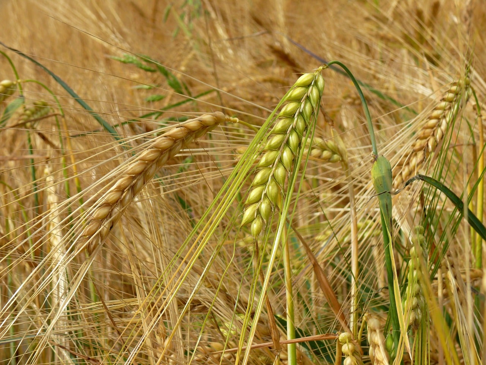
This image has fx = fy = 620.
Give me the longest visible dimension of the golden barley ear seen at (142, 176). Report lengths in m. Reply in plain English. Based on the photo, the length of the golden barley ear seen at (142, 176) is estimated at 0.08 metres.
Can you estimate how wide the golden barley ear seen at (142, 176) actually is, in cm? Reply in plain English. To grasp the golden barley ear seen at (142, 176), the gripper must open about 1 centimetre.
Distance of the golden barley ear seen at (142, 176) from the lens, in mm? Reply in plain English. The golden barley ear seen at (142, 176) lies at roughly 281 millimetres from the camera.
